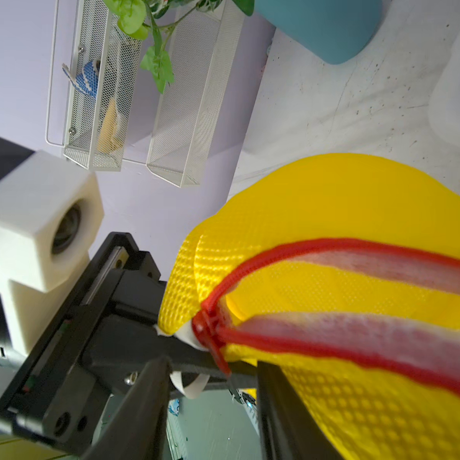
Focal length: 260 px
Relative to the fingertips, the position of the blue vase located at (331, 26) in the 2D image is higher.
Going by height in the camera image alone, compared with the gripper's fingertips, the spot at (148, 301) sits higher.
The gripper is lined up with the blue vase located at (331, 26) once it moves 0.169 metres to the right and 0.159 metres up.
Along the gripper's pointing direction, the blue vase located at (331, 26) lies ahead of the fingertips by 0.376 metres.
